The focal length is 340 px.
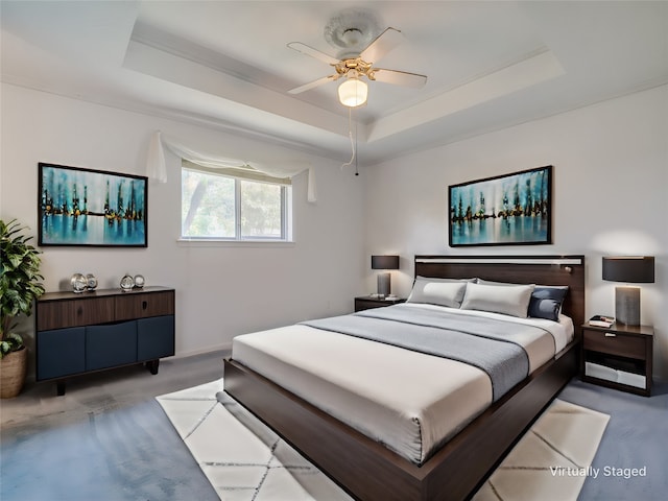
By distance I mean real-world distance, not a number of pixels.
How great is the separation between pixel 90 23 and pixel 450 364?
315 cm

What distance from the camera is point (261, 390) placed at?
7.65ft

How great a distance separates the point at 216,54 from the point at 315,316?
354 cm

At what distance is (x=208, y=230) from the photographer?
416 cm

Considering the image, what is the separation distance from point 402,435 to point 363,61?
2.53 m

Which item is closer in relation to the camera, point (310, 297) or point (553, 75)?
point (553, 75)

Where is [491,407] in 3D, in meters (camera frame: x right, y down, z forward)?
(0.87, 0.87, 1.90)

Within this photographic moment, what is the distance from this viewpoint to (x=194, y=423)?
2.38 meters

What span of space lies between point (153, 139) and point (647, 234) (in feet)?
16.1

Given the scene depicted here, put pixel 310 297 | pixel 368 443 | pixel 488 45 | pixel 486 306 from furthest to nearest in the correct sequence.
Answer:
pixel 310 297, pixel 486 306, pixel 488 45, pixel 368 443

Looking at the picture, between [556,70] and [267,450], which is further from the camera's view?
[556,70]

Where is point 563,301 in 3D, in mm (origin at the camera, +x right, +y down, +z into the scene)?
(2329, 515, 3475)

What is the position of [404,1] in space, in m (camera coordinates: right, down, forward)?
(0.49, -1.72, 2.37)

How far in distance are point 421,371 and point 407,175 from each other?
374 centimetres

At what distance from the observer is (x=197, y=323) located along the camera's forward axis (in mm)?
3969

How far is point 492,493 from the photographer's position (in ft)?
5.57

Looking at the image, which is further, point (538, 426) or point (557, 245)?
point (557, 245)

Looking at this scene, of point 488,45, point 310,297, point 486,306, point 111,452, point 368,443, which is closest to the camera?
point 368,443

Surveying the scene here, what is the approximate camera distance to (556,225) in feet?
12.1

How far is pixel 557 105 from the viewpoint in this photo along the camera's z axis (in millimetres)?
3521

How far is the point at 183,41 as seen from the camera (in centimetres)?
282

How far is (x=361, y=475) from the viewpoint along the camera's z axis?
1.60m

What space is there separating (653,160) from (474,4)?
7.29ft
